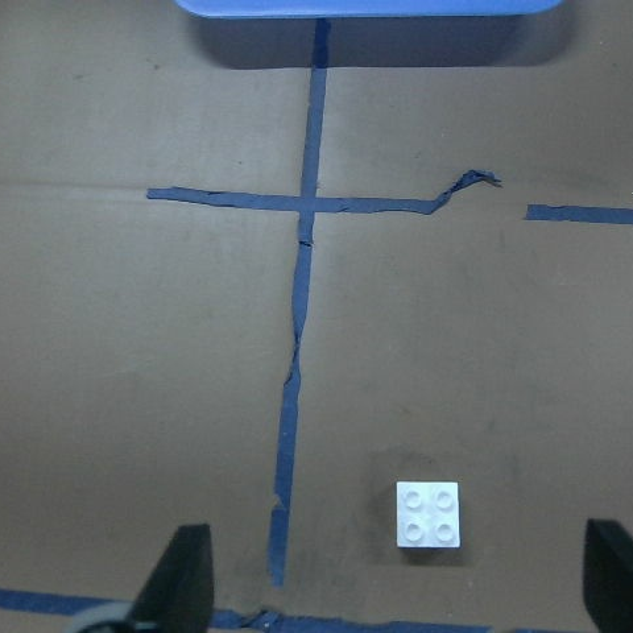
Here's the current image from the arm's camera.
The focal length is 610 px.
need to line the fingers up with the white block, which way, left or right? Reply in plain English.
With the gripper as reference, the white block sits to the right.
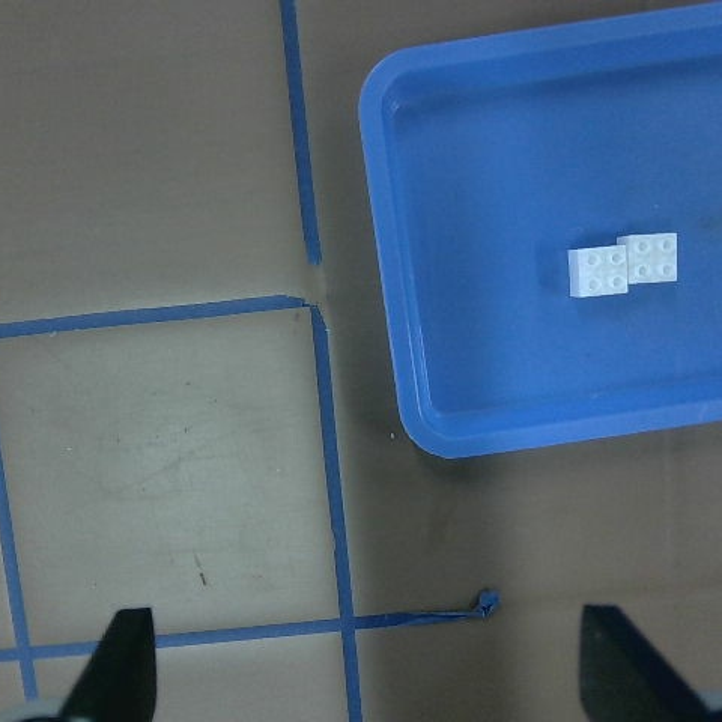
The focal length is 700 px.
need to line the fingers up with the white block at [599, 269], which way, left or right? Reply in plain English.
With the gripper as reference, the white block at [599, 269] sits to the right.
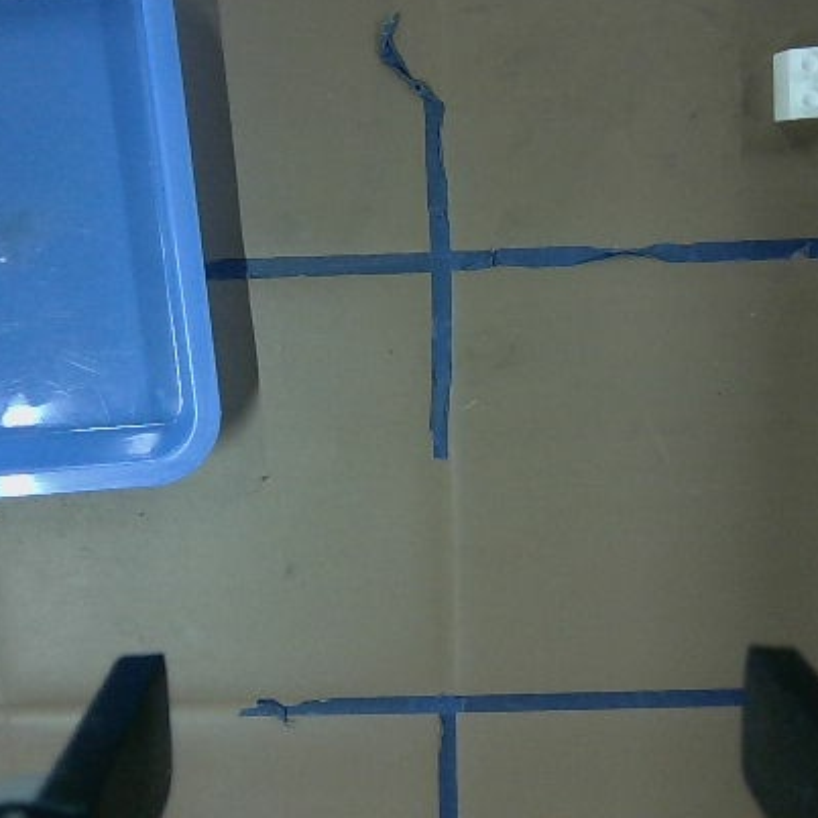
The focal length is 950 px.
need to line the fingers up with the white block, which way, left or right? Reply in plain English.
With the gripper as reference, the white block sits to the right.
